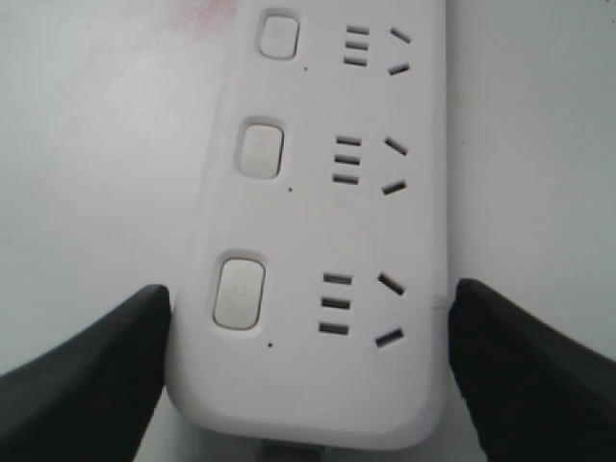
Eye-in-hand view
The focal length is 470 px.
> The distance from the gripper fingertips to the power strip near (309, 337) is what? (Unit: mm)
~12 mm
